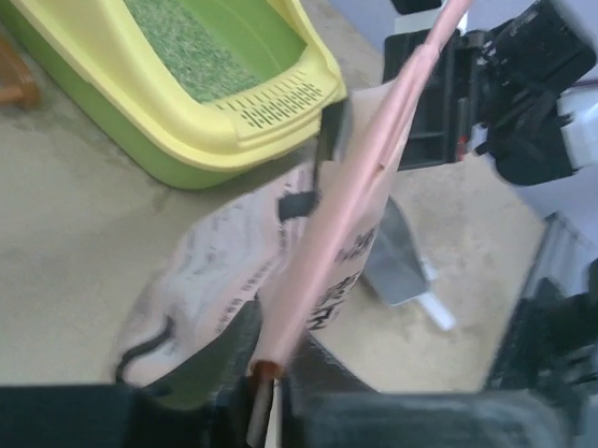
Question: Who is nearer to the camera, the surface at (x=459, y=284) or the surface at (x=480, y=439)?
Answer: Looks like the surface at (x=480, y=439).

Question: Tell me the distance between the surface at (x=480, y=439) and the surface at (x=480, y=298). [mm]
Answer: Approximately 573mm.

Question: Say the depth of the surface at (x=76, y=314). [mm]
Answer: The camera is 308mm from the surface at (x=76, y=314).

